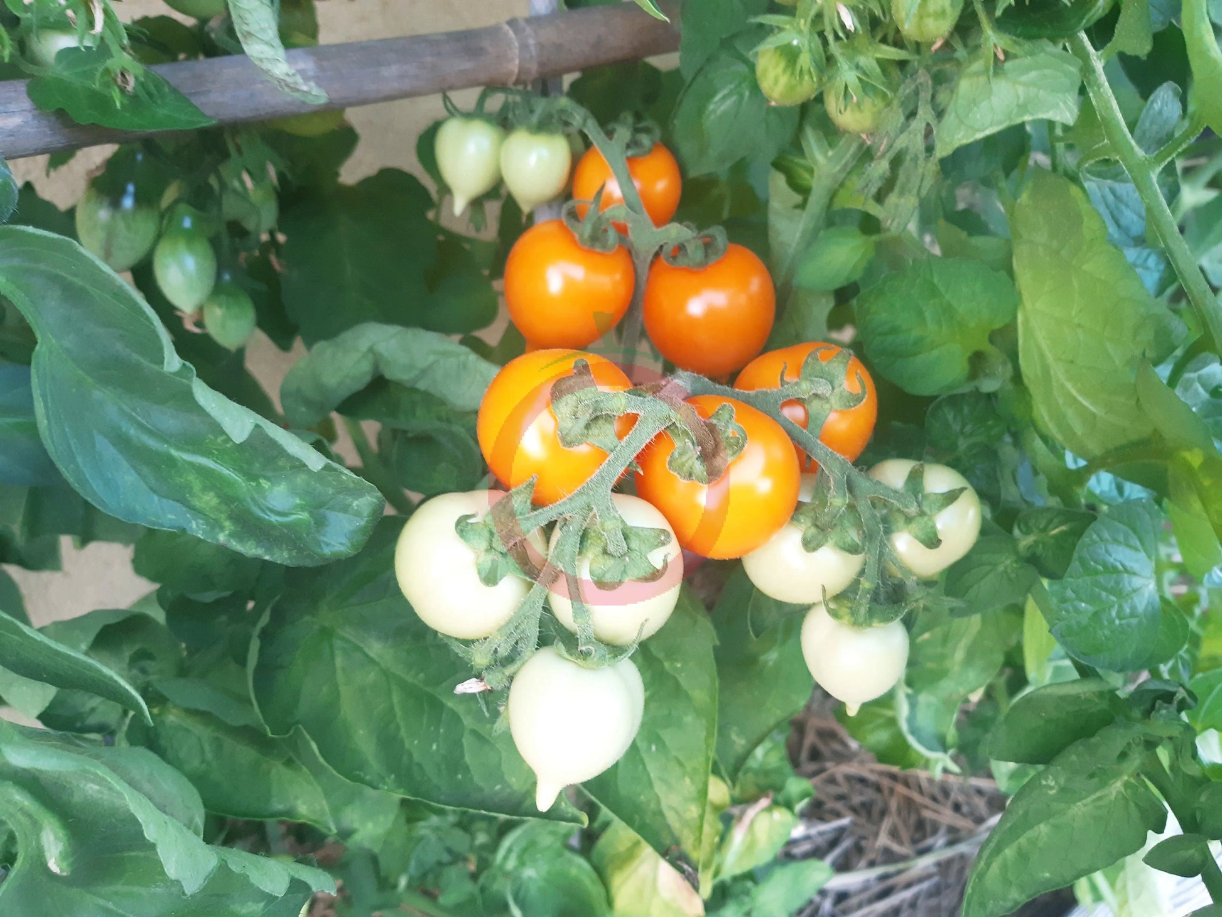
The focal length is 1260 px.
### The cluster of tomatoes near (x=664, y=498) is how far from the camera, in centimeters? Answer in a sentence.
Relative to the camera, the cluster of tomatoes near (x=664, y=498) sits at a depth of 24.6 centimeters.

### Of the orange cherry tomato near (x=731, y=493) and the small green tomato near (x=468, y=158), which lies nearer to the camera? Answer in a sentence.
Out of the orange cherry tomato near (x=731, y=493) and the small green tomato near (x=468, y=158), closest to the camera is the orange cherry tomato.

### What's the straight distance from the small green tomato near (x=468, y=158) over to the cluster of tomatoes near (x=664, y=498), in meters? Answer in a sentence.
The small green tomato near (x=468, y=158) and the cluster of tomatoes near (x=664, y=498) sit about 0.102 meters from each other.

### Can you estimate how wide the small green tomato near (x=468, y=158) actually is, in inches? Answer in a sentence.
A gripper closing on the small green tomato near (x=468, y=158) needs an opening of about 0.6 inches.

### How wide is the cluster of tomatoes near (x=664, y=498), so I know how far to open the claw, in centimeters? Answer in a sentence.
The span of the cluster of tomatoes near (x=664, y=498) from edge to edge is 12.1 centimeters.

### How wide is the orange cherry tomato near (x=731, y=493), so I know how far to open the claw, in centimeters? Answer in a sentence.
The orange cherry tomato near (x=731, y=493) is approximately 3.1 centimeters in width.

